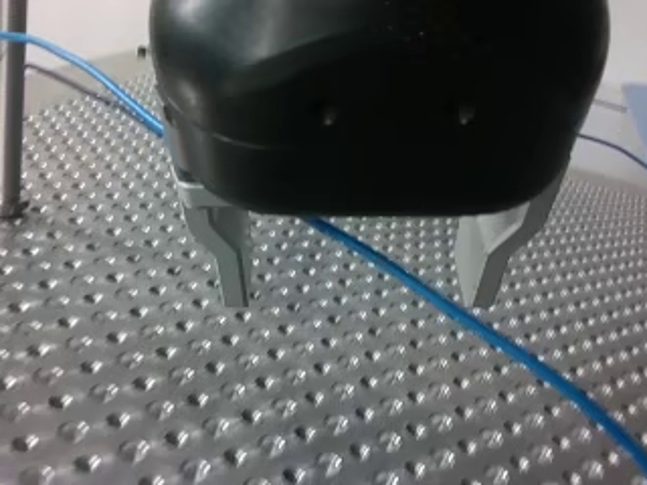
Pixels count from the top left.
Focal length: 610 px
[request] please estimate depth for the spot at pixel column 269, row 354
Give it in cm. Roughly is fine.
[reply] It's 25 cm away.
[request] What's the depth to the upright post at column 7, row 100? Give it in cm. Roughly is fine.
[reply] Somewhere near 28 cm.
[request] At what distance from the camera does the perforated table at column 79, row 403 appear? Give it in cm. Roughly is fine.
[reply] I'd estimate 20 cm.
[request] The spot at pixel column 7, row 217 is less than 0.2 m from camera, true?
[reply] No.
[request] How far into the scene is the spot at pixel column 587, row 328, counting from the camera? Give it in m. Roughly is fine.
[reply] About 0.35 m from the camera.
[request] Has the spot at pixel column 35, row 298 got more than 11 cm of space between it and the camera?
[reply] Yes.
